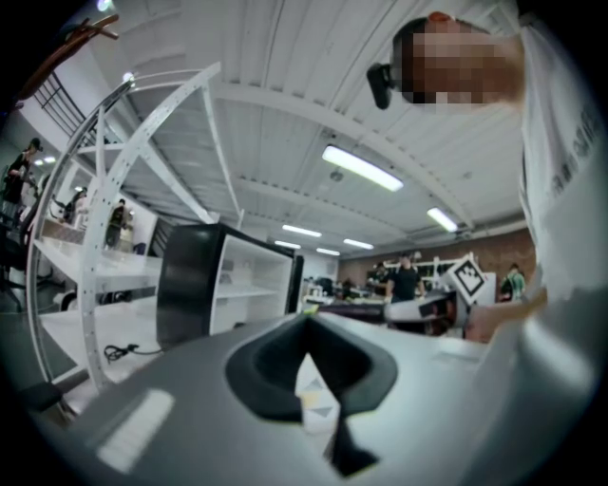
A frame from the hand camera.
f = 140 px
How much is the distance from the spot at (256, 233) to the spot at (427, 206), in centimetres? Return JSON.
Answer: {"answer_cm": 523.2}
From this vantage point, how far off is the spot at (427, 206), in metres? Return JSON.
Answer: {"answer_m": 2.513}
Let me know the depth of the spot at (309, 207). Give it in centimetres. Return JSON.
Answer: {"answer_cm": 359.0}
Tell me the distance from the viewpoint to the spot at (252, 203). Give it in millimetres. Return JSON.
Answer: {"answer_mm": 3830}
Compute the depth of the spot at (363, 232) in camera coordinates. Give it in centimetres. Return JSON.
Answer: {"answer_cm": 459.4}
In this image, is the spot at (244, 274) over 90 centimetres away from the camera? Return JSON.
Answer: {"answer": false}
